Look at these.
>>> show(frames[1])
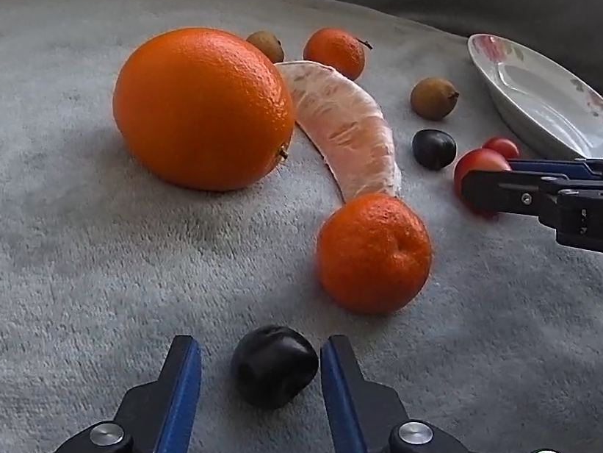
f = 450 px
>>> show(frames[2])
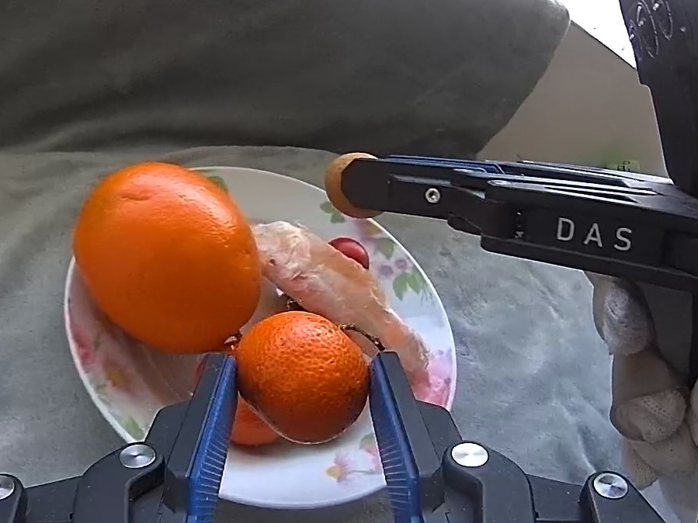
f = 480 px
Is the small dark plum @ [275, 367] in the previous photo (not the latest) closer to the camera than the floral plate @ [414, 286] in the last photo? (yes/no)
Yes
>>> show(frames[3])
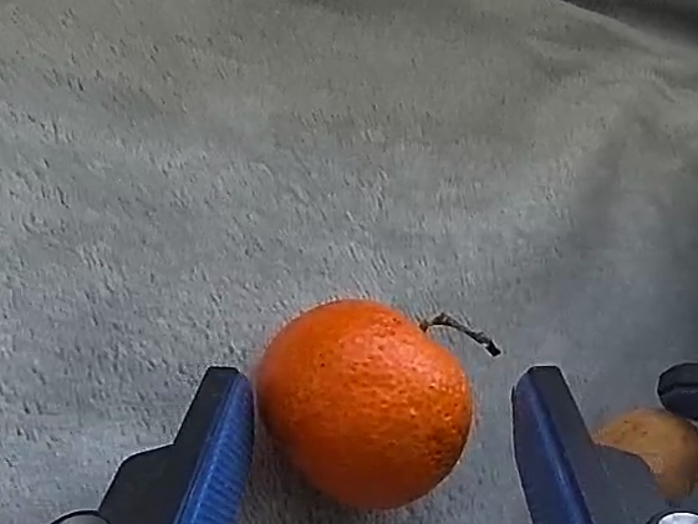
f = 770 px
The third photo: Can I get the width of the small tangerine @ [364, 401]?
Roughly 3.6 centimeters
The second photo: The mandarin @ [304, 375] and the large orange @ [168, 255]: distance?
Roughly 6.5 centimeters
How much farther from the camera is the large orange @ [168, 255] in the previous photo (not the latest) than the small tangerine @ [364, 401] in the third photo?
3.9 centimeters
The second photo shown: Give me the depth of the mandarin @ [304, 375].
Roughly 11.2 centimeters
